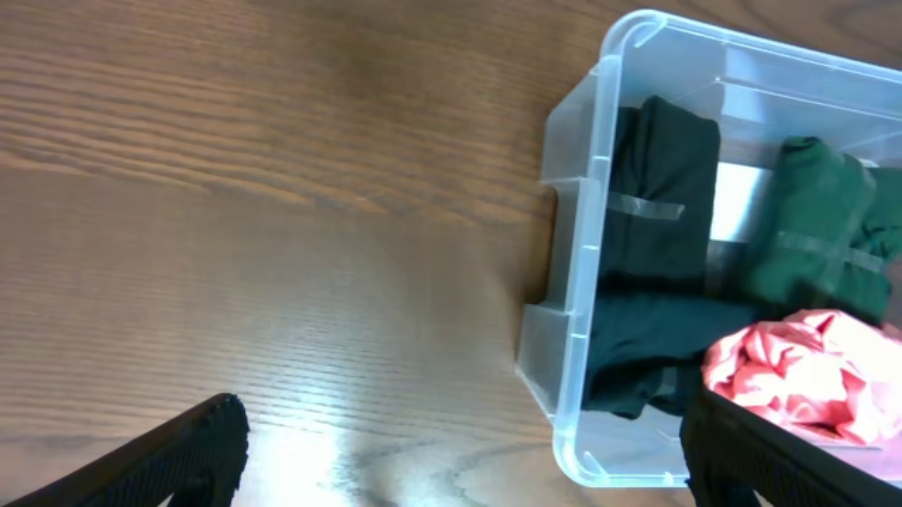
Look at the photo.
1. on the wrist cam picture how far up or down is the container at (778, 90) from where the fingers aim
[A] down: 1.4 inches
[B] up: 1.4 inches
[B]
2. Do we move right or left to line up with the container?
[A] right
[B] left
[A]
3. Based on this wrist cam shot, is the pink garment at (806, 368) left of where the TCP is now?
[A] No
[B] Yes
[A]
4. Along the approach direction, how far must the gripper still advance to reach the pink garment?
[A] 12.9 inches
[B] 2.5 inches
[C] 4.4 inches
[D] 7.5 inches
[D]
5. The container is how far from the camera?
[A] 12.2 inches
[B] 6.3 inches
[C] 23.9 inches
[A]
6. Can you confirm the dark green cloth at (656, 328) lies to the right of the end effector?
[A] No
[B] Yes
[B]
